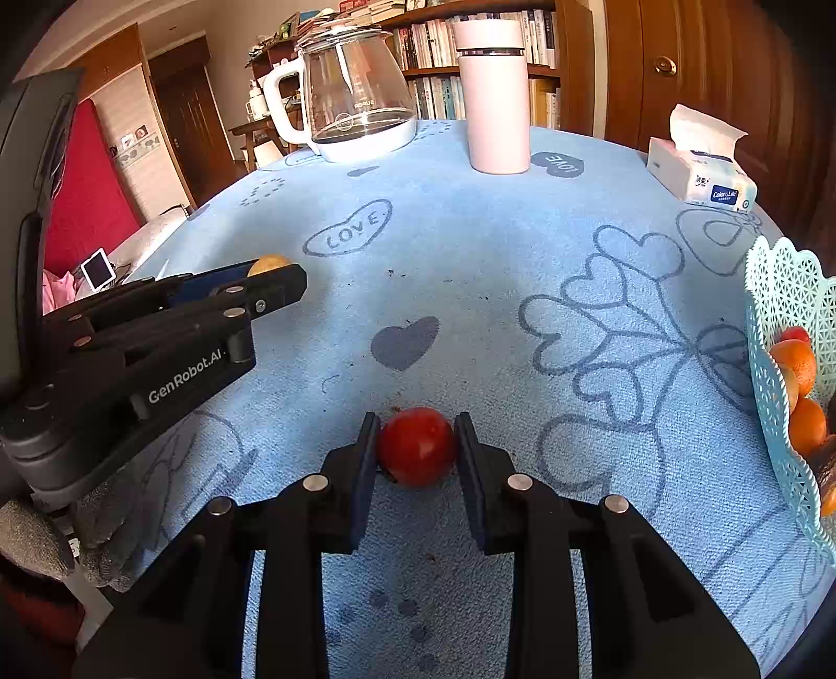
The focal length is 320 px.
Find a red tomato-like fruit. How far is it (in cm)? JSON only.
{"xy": [417, 452], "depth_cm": 10.4}
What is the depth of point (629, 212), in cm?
20.9
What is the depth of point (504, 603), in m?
0.081
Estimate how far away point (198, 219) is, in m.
0.325
